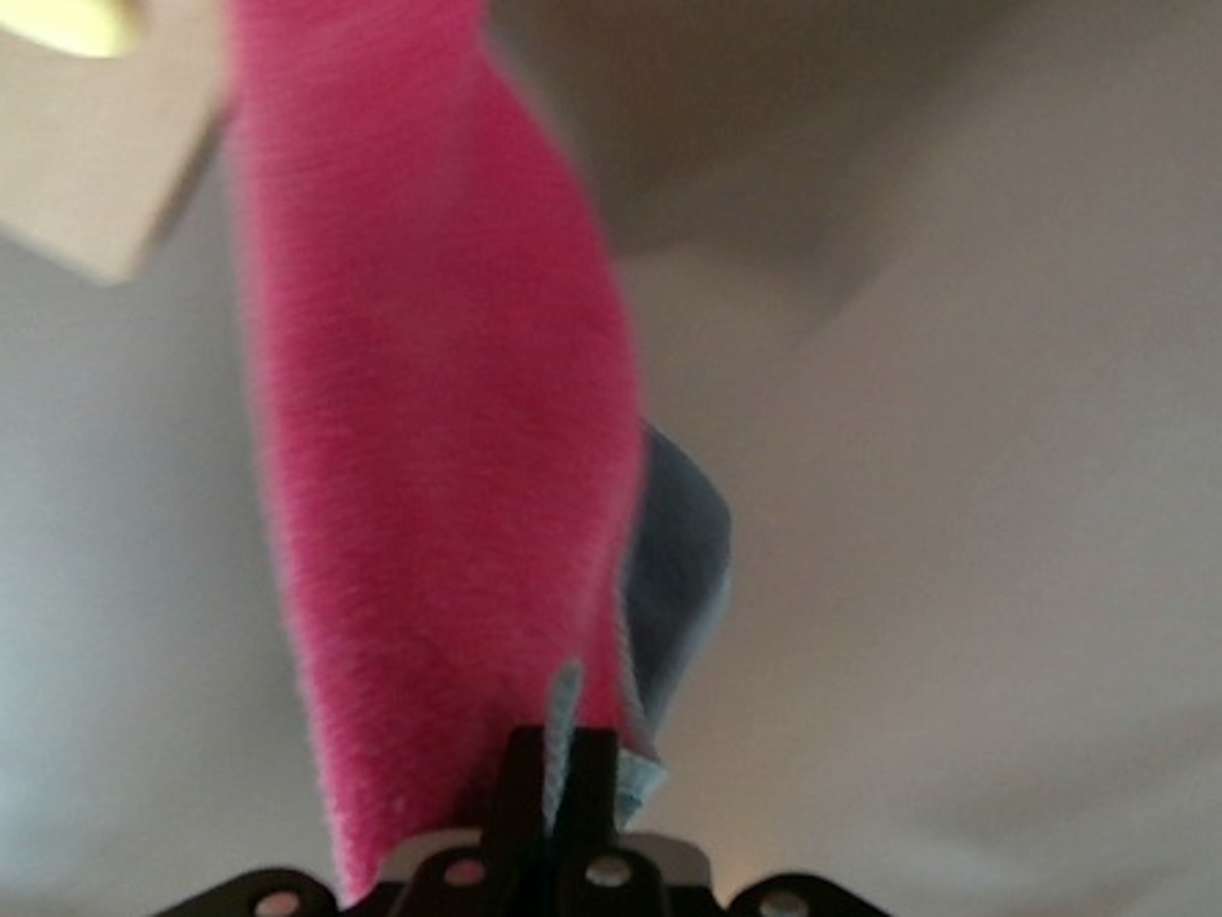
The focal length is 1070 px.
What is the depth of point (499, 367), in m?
0.19
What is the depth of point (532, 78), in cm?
29.3
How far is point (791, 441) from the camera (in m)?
0.39
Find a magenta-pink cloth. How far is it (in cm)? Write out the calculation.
Pixel: (447, 397)
Opposite edges: (249, 323), (612, 279)
Span in pixels = √((612 − 249)² + (323 − 279)²) = 366 px
True span ≈ 6.8 cm
Depth = focal length × true span / span in pixels = 1070 × 6.8 / 366 = 19.9 cm
